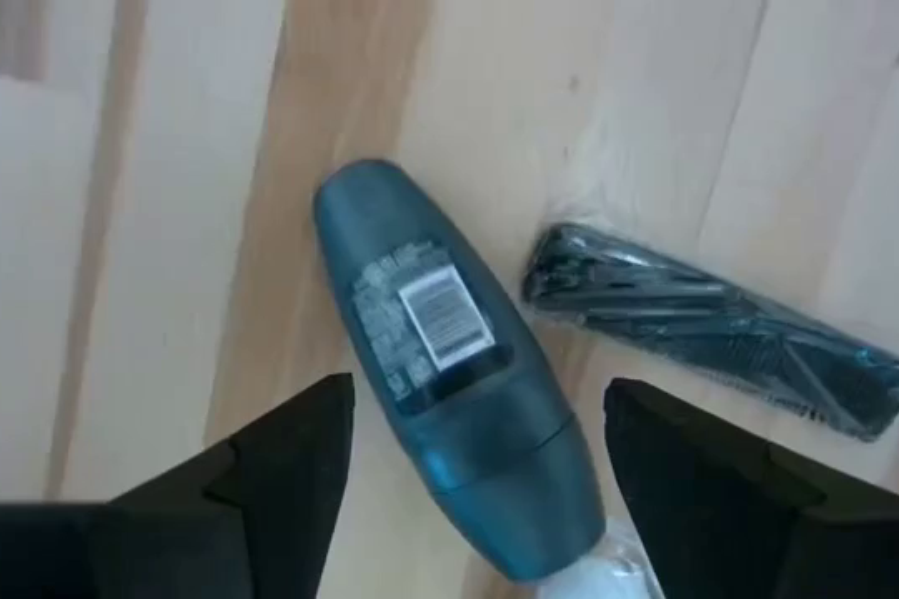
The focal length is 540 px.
Query: Which way, left or right in the camera view, would the black wrapped comb need to slide to close the horizontal gap with the dark oval roll-on bottle near (445, 436)?
Result: Left
Query: Exchanging the black wrapped comb with the dark oval roll-on bottle near (445, 436), does the black wrapped comb travel toward the image's left or right side?
Result: Left
